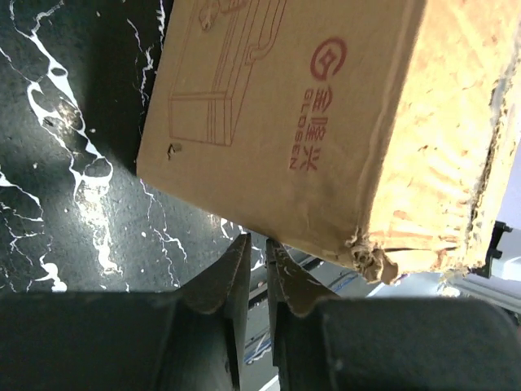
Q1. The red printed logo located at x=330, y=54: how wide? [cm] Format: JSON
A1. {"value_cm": 1.7}

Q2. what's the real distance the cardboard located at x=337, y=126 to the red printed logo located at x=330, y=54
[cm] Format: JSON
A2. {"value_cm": 3.0}

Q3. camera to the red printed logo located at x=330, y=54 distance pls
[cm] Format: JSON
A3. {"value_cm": 12.4}

